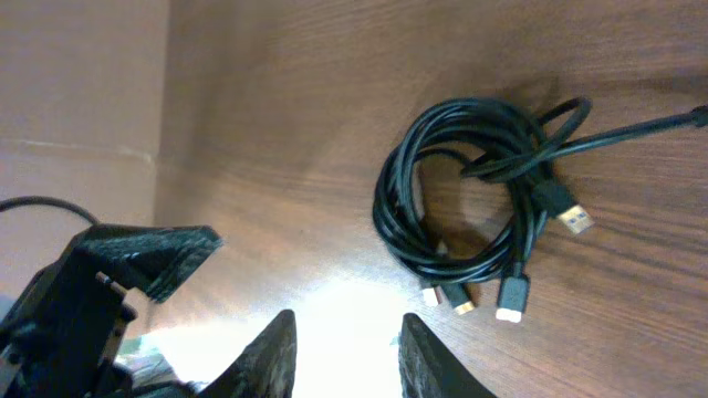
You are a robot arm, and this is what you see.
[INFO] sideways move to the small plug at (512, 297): Right 0.092m
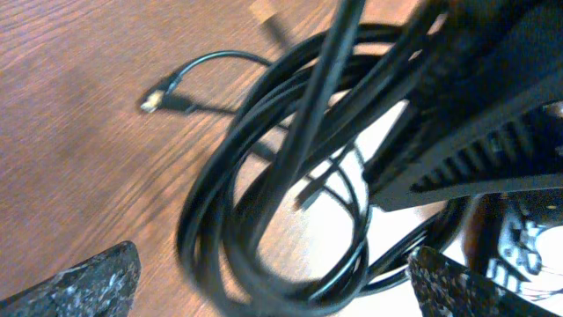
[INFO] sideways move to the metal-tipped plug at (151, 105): Left 0.116m
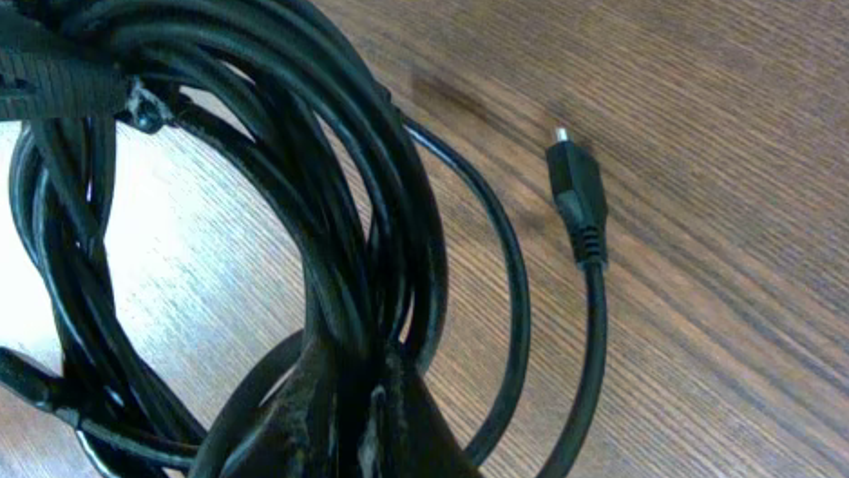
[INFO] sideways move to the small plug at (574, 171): Right 0.071m
